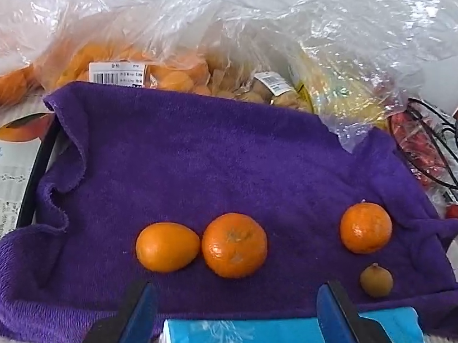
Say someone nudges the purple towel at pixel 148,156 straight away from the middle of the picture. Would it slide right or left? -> Left.
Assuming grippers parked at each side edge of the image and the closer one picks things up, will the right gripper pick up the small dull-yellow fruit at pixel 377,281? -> Yes.
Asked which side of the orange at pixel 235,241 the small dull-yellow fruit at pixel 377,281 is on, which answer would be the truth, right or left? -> Right.
